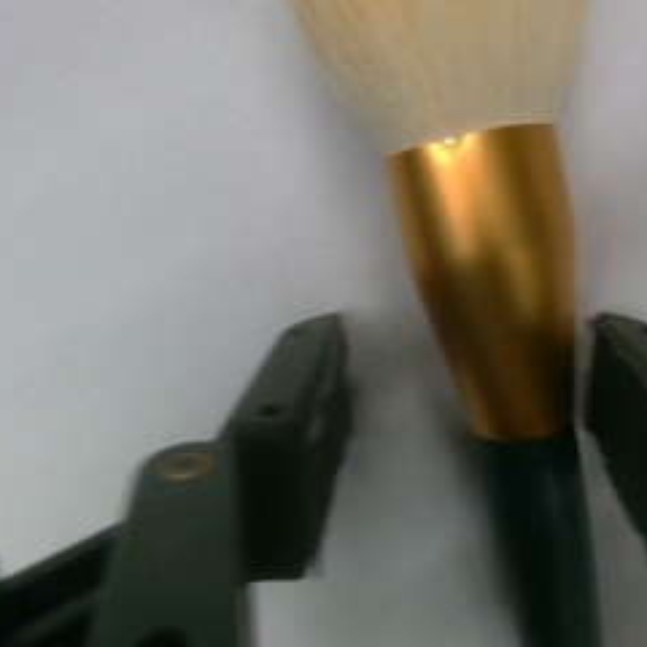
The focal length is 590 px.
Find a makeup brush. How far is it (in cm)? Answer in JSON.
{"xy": [446, 71], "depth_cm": 6.5}
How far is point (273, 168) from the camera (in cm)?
10.3
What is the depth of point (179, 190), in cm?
10.4
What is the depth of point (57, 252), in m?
0.105
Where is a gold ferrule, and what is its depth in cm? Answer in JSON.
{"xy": [478, 181], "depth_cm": 6.8}
